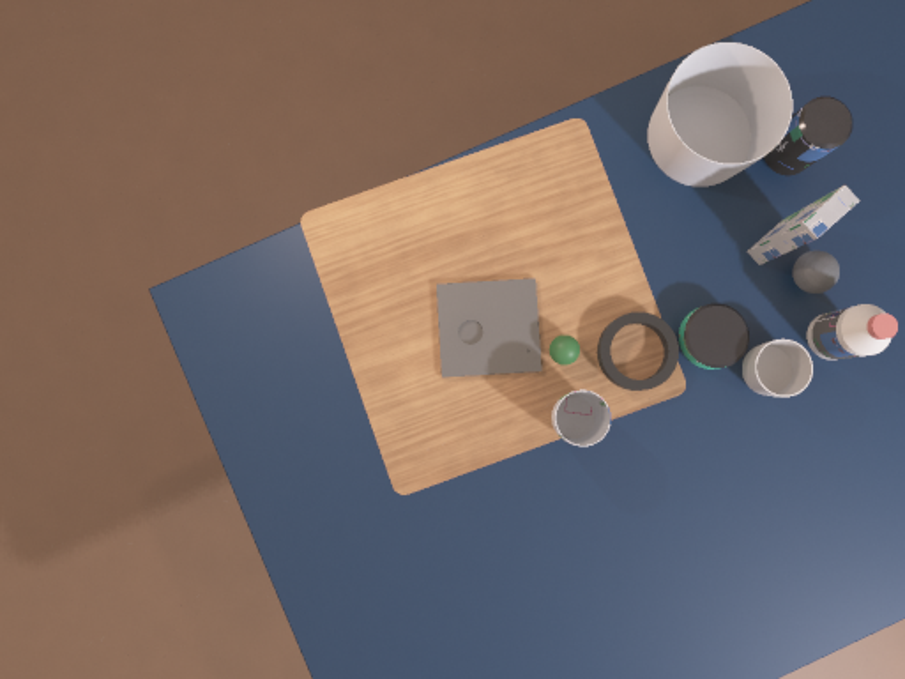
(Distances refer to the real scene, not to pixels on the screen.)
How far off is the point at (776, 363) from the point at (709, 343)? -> 11 centimetres.
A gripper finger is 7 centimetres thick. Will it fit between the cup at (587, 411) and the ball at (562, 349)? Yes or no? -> No.
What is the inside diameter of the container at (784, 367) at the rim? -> 7 centimetres.
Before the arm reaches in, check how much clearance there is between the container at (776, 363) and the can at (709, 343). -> 1 centimetre.
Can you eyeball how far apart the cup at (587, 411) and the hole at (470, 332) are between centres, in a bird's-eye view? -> 18 centimetres.
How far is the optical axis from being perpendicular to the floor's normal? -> 85°.
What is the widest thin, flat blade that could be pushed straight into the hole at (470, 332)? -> 3 centimetres.
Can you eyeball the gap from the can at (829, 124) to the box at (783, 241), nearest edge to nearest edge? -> 6 centimetres.
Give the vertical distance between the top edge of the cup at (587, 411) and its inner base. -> 7 centimetres.
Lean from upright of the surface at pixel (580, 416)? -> 90°.
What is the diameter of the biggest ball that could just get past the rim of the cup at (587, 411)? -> 7 centimetres.
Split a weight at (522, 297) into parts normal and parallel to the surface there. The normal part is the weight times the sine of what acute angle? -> 90°.
